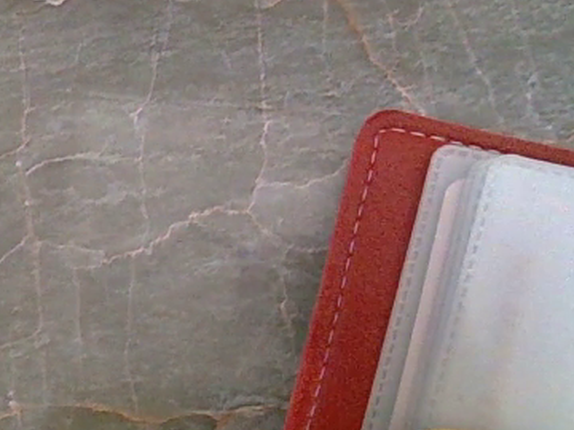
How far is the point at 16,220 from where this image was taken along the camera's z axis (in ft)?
0.37

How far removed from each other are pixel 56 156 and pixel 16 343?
35 millimetres

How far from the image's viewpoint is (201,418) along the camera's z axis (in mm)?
106

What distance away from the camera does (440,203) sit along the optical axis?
0.10 m

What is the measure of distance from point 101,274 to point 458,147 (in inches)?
2.52

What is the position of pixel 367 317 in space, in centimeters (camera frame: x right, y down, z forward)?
(1.3, 1.7, 10.3)

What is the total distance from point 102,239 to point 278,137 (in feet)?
0.12

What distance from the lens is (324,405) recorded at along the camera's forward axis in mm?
103

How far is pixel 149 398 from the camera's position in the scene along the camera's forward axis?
0.351 feet

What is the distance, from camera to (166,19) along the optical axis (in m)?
0.12

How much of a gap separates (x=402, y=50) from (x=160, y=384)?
2.83 inches

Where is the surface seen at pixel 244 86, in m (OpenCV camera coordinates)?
(-0.008, -0.023, 0.113)

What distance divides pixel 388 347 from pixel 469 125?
4.0 centimetres

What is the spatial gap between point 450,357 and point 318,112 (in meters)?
0.05

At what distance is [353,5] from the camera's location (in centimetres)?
11.4

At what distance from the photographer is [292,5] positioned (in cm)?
11.5

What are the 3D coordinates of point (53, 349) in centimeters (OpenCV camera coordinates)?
(-4.2, 2.4, 10.9)

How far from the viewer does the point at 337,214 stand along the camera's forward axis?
11.0 cm
